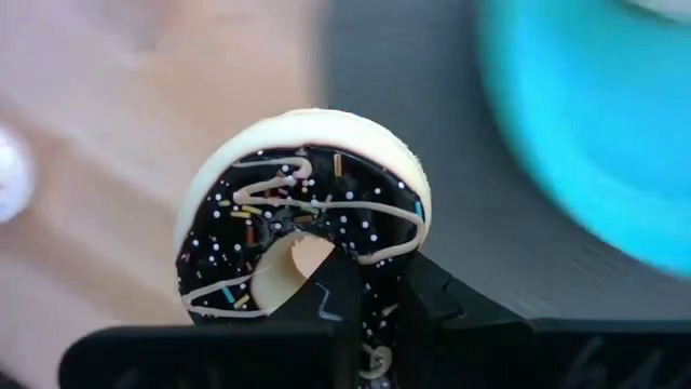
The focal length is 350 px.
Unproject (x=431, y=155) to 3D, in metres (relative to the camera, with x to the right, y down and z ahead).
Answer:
(0.041, -0.017, 0.162)

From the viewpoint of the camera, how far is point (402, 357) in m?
0.08

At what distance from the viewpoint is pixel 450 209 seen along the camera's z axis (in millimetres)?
166

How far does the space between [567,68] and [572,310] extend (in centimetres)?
11.3

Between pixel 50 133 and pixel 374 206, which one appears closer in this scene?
pixel 374 206

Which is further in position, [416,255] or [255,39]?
[255,39]

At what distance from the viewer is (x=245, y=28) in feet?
0.53

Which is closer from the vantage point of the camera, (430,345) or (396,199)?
(430,345)

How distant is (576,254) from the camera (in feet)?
0.54

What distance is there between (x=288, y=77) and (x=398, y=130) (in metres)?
0.06

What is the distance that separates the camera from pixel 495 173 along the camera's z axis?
0.16 m

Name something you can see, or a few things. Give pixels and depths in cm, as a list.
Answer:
- teal round plate [605, 129]: 14.9 cm
- chocolate-iced sprinkled toy donut [306, 251]: 13.2 cm

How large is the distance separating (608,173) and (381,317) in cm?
12.8

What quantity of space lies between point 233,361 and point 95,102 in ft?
0.61

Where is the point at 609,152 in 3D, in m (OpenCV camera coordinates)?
(0.115, -0.017, 0.150)

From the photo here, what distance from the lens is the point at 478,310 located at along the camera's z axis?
61 mm

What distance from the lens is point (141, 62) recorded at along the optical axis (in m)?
0.17

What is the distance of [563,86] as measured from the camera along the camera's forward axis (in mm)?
147
